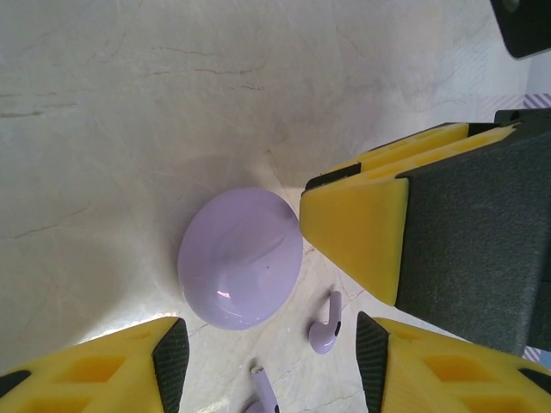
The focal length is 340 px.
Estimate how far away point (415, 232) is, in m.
0.084
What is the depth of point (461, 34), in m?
0.265
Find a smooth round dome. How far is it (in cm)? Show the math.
Position in the image: (242, 258)
Opposite edges: (208, 321), (272, 193)
Span in the image = √((272 - 208)² + (321 - 193)²) = 143 px
True span ≈ 4.9 cm
Depth = focal length · true span / span in the image = 340 · 4.9 / 143 = 11.7 cm
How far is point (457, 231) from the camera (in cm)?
8.2
